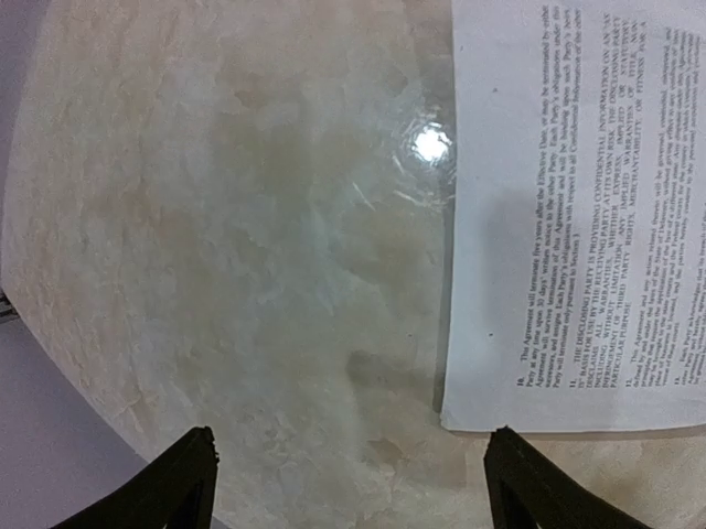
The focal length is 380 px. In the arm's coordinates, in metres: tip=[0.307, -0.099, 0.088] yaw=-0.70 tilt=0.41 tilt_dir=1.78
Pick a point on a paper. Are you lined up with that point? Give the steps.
Paper: pixel (579, 297)
Going straight down, the gripper lands at: (410, 337)
Offset right in the picture ≈ 0.077 m
Offset up in the picture ≈ 0.027 m
Picture right, in the arm's axes = (cos(yaw), sin(yaw)) = (cos(-0.70), sin(-0.70)) = (0.765, -0.644)
Picture up, in the arm's axes = (-sin(yaw), cos(yaw)) = (0.644, 0.765)
Move = offset right × picture right + offset up × picture up = 0.077 × (0.765, -0.644) + 0.027 × (0.644, 0.765) = (0.076, -0.029) m
New position = tip + move = (0.307, -0.099) + (0.076, -0.029) = (0.383, -0.128) m
Distance to move = √(0.076² + (-0.029)²) = 0.081 m
Lined up (within 0.02 m)? 0.081 ≥ 0.02, so no
